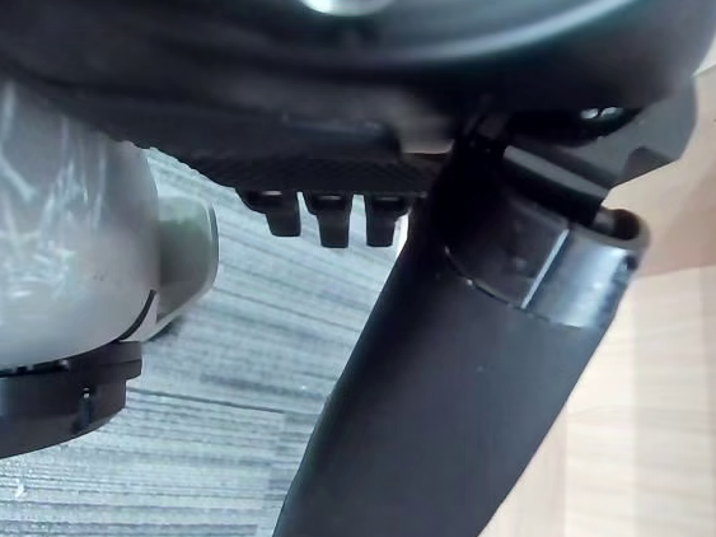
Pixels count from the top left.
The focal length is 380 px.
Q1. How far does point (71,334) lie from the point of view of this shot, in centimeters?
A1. 8.9

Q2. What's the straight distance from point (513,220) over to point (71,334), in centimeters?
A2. 9.4

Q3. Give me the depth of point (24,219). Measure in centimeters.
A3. 7.2

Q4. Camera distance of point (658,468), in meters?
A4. 0.477

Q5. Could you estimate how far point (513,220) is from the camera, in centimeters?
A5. 4.7

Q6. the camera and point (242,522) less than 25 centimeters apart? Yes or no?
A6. No

